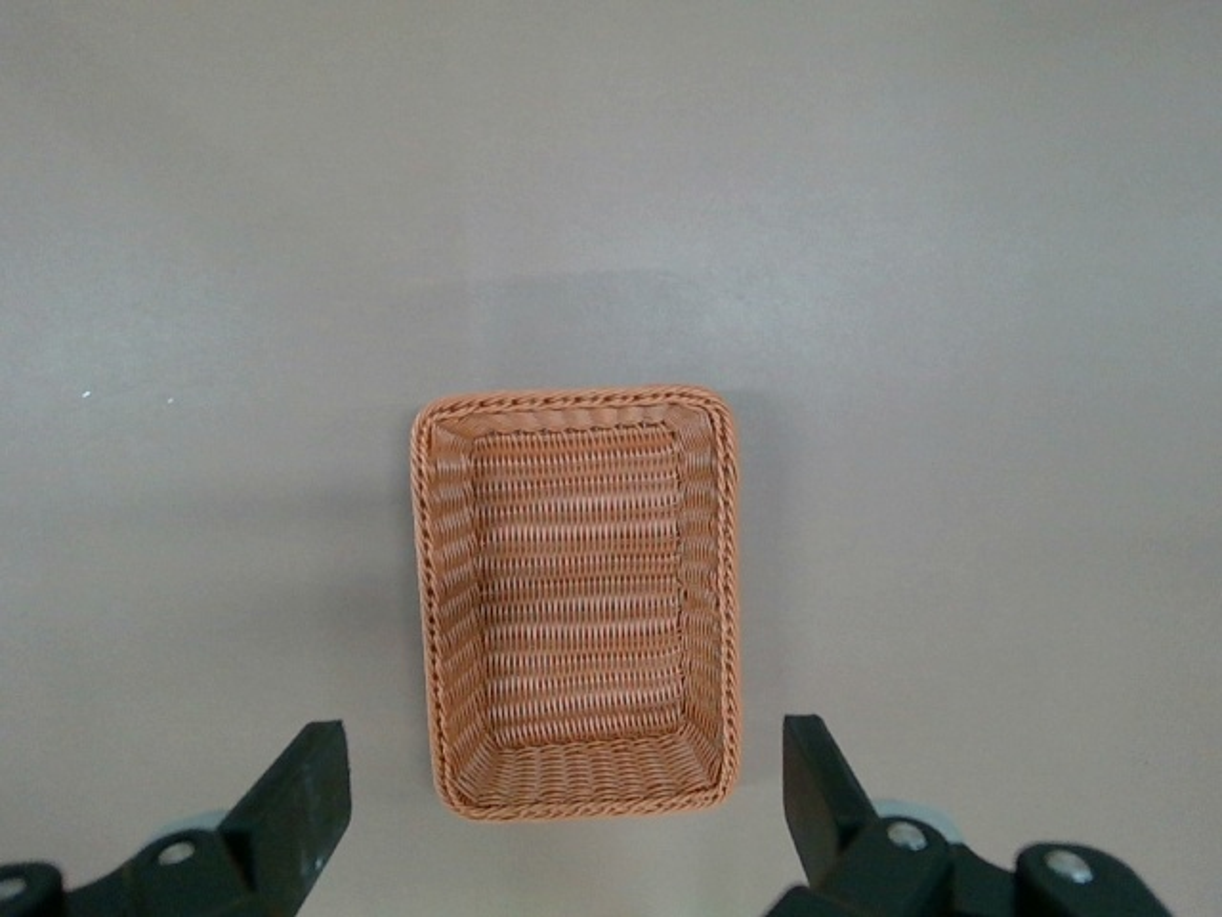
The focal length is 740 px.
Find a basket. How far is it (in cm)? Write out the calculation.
Pixel: (575, 511)
Edge pixels: (570, 391), (587, 813)
Span in the image = sqrt((587 - 570)**2 + (813 - 391)**2) = 422 px
Real span ~ 33.0 cm
Distance = focal length * real span / span in the image = 740 * 33.0 / 422 = 57.9 cm
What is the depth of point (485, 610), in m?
0.62
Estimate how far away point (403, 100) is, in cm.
57.9
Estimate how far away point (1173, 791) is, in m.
0.66
